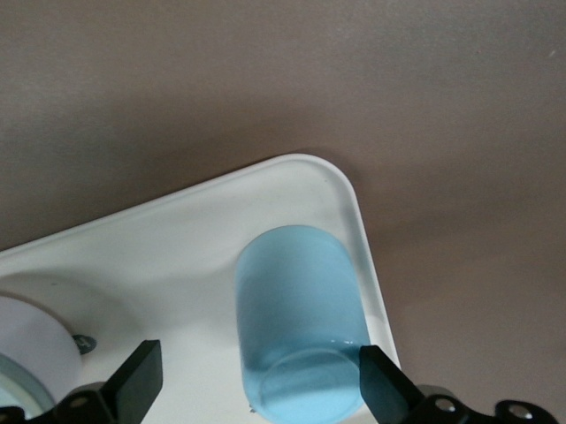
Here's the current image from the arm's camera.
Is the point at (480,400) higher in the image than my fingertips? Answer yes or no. No.
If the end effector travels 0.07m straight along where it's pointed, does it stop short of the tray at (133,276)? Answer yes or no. No.
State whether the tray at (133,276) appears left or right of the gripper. Left.
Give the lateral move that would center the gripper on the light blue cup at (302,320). Right by 1.7cm.
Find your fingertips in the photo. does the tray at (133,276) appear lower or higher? Higher.
